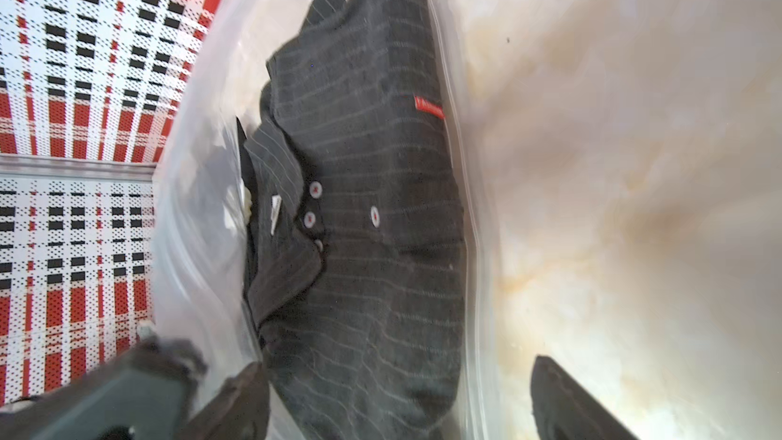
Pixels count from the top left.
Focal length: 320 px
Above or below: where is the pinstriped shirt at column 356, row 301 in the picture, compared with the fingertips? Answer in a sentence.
In the picture, the pinstriped shirt at column 356, row 301 is above the fingertips.
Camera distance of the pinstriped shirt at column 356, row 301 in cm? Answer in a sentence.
Seen from the camera, the pinstriped shirt lies at a depth of 20.6 cm.
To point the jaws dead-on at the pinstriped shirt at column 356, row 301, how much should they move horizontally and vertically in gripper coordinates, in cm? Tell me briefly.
Move 2.6 cm to the left and 5.5 cm down.
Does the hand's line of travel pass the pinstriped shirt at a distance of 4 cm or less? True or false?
false
